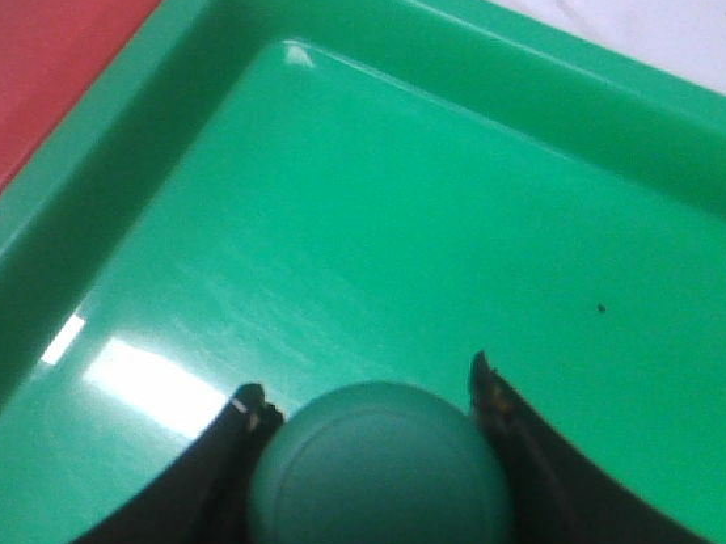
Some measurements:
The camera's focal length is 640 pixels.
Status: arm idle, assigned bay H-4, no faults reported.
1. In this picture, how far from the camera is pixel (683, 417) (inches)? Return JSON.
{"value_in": 7.7}
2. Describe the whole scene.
A shiny green tray with raised edges fills most of the view, with a small dark speck on it and bright reflections at the lower left. A rounded dark green shape sits at the bottom between two dark gripper fingers. Something red shows at the upper left and something whitish at the upper right.
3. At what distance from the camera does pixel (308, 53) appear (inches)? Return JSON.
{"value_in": 9.4}
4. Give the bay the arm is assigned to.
Bay H-4
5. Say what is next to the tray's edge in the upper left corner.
A plain red object or surface is next to the tray's edge there.
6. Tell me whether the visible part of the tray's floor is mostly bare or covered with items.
The visible part of the tray's floor is mostly bare.
